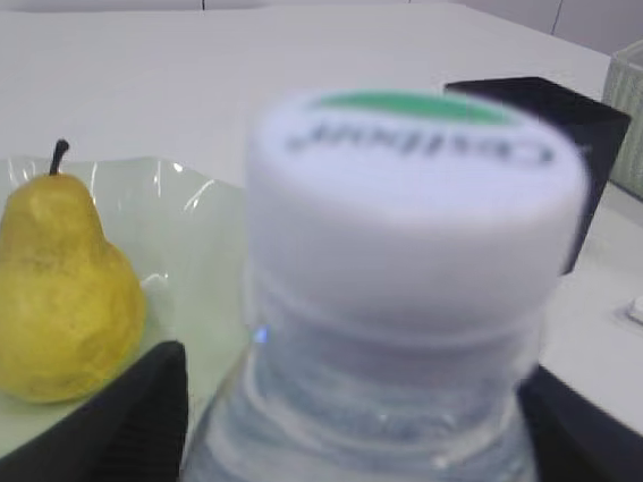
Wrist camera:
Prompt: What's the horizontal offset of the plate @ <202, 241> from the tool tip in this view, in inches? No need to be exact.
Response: It's 3 inches left.

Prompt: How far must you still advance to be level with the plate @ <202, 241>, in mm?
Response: Something like 179 millimeters.

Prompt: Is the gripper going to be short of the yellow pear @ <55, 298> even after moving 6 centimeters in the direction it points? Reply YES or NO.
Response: YES

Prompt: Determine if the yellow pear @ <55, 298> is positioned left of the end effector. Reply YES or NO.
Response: YES

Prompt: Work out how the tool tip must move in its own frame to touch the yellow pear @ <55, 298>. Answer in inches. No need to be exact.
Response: Go 4 inches left, 1 inch down and 3 inches forward.

